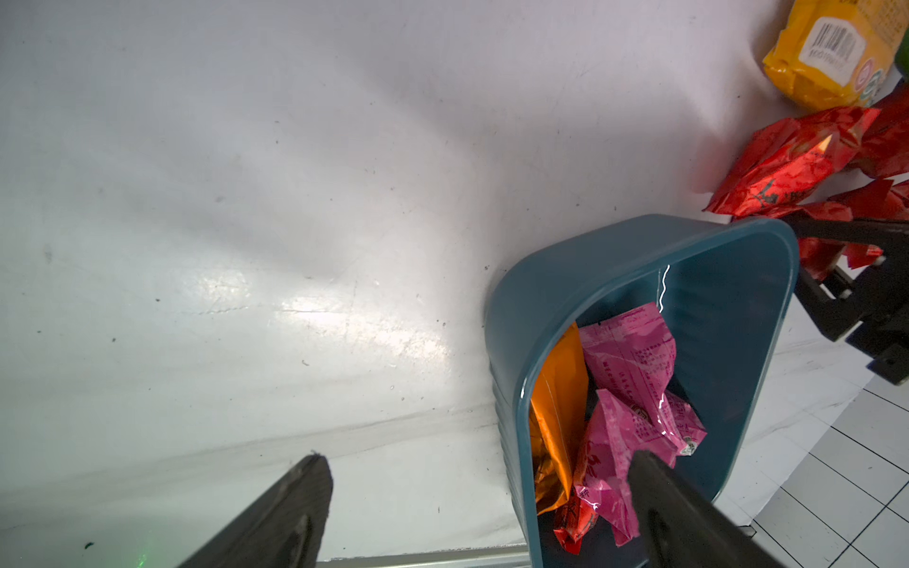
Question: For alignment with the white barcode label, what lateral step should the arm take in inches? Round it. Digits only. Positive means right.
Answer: 7

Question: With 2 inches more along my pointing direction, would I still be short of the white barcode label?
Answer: Yes

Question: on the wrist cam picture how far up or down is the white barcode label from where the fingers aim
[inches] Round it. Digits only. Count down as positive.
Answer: -5

